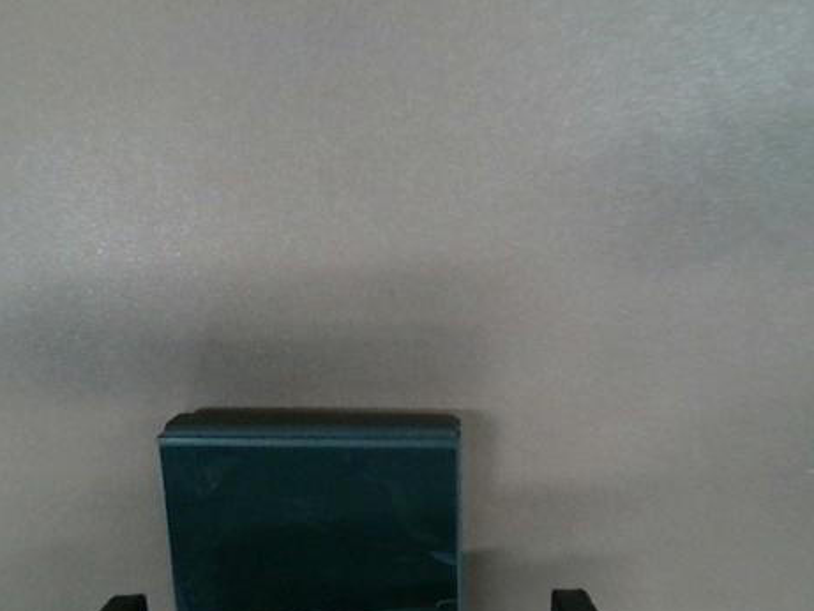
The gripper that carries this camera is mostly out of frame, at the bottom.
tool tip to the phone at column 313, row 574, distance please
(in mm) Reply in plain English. 12 millimeters away.
